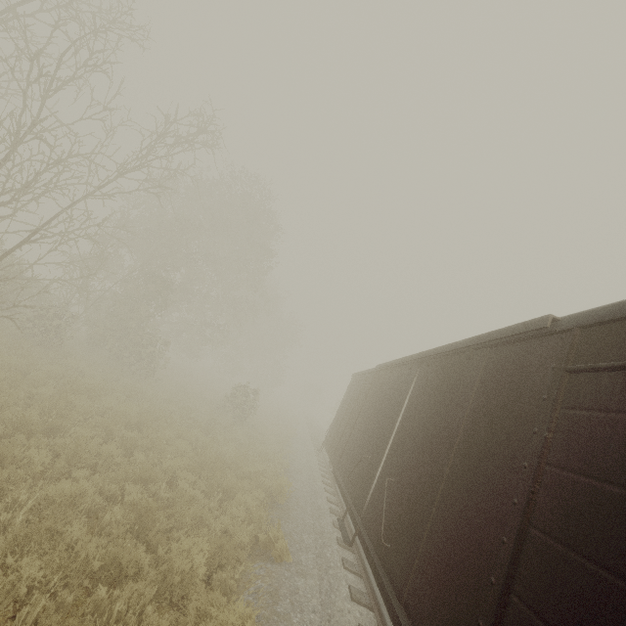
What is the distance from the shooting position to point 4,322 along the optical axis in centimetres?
1370

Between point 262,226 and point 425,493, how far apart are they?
2393cm

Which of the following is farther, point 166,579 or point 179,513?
point 179,513

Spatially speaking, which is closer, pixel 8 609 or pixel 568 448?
pixel 568 448

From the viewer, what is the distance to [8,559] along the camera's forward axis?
3652 mm

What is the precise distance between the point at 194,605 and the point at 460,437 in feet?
13.9

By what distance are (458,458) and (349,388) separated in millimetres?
11096

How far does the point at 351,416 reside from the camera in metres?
11.5

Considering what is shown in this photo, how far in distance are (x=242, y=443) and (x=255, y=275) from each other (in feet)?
46.1

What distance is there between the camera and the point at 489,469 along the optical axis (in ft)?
10.9

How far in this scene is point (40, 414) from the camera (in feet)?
25.2

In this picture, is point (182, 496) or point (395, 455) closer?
point (395, 455)

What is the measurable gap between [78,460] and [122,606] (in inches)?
145

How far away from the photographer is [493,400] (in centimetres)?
381

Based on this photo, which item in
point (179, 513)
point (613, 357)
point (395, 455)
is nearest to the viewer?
point (613, 357)

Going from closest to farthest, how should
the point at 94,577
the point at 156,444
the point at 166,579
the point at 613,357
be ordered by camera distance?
the point at 613,357 → the point at 94,577 → the point at 166,579 → the point at 156,444

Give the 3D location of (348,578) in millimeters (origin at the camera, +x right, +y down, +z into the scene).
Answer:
(731, 5435, 6406)

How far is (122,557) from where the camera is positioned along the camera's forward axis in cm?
445

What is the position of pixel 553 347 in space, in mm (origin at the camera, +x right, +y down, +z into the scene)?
(2498, 361, 3256)

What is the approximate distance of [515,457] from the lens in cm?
306

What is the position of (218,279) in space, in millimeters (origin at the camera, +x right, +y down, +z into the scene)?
(-8142, -2911, 27000)

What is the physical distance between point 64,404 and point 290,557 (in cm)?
662
